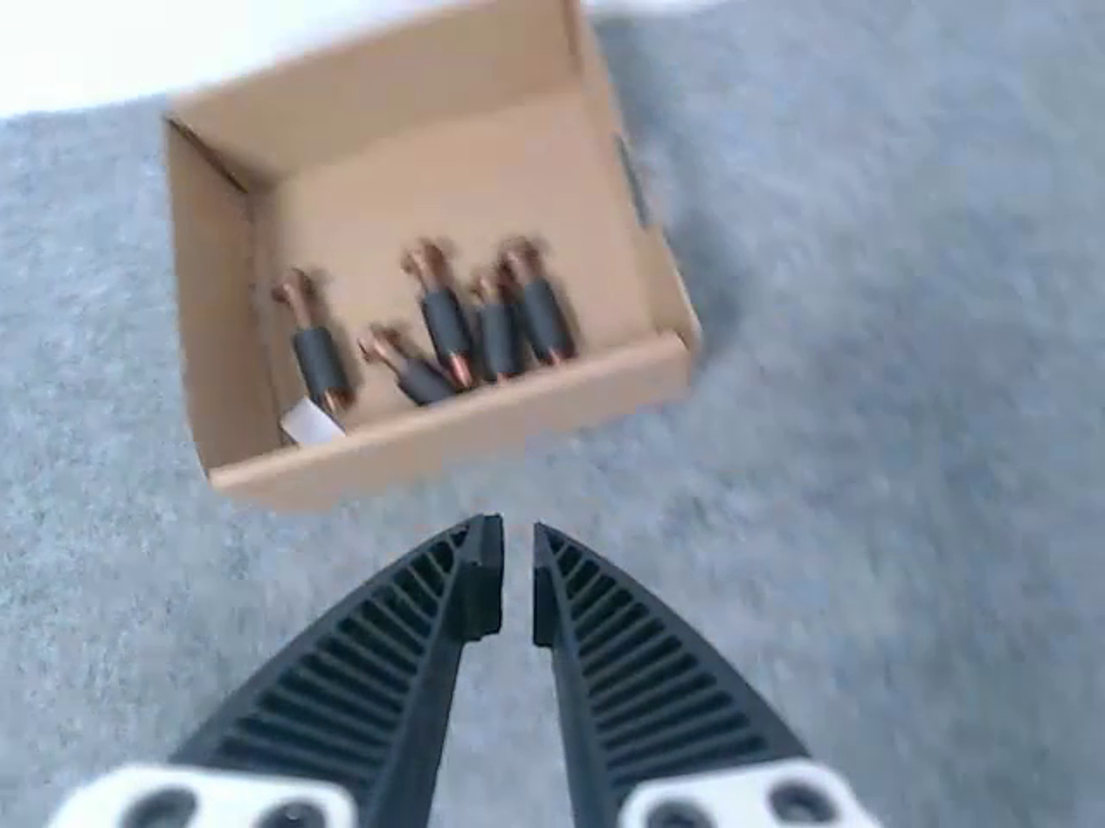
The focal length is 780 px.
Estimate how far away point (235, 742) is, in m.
0.083
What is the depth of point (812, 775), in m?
0.077
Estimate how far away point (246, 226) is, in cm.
39.6
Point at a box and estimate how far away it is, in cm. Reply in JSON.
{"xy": [461, 125], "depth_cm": 39.9}
